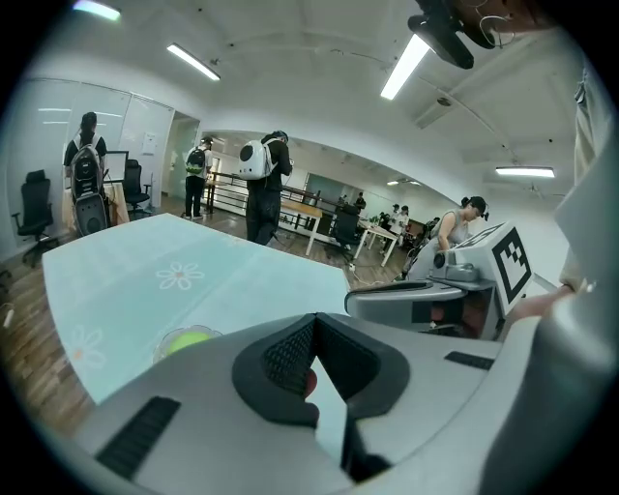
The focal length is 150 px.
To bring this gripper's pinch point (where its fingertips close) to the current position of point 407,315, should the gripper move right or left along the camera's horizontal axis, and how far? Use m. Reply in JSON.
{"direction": "right", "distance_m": 0.070}

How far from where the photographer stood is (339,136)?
257.3cm

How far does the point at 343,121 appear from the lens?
2.421 meters

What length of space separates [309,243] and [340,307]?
2070mm

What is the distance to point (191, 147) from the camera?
2.537 m

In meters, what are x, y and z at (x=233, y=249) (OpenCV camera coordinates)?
(-0.349, 0.023, 0.623)

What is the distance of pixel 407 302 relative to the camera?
0.322 ft

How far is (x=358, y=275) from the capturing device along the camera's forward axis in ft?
7.883

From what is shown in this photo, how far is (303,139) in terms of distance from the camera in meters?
2.654

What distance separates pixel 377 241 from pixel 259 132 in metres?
4.383

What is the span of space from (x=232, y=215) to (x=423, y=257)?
12.432 feet

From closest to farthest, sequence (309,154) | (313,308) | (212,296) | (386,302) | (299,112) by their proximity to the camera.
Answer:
(386,302) → (212,296) → (313,308) → (299,112) → (309,154)

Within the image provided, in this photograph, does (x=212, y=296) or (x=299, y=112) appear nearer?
(x=212, y=296)

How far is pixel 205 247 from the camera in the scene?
1.837ft

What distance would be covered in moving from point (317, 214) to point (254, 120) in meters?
2.577

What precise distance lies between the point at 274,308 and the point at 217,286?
0.192 m

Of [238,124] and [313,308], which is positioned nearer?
[313,308]

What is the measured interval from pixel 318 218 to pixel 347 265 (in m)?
1.037

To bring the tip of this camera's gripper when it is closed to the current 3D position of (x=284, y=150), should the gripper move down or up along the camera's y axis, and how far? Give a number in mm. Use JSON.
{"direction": "up", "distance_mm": 1018}

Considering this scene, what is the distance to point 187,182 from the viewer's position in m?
2.047

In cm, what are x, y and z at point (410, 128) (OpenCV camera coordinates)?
(218.7, -254.9, 228.2)

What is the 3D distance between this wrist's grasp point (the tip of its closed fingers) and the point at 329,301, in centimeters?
42.3

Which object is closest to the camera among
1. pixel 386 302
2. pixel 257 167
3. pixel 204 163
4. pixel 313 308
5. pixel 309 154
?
pixel 386 302

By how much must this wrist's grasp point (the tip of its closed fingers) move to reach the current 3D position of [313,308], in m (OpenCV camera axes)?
(0.005, 0.152, 0.335)

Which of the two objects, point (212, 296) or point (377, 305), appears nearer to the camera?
point (377, 305)

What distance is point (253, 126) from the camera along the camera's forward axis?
2558 mm

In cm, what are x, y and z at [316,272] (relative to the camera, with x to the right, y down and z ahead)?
(3.1, 12.6, 66.5)
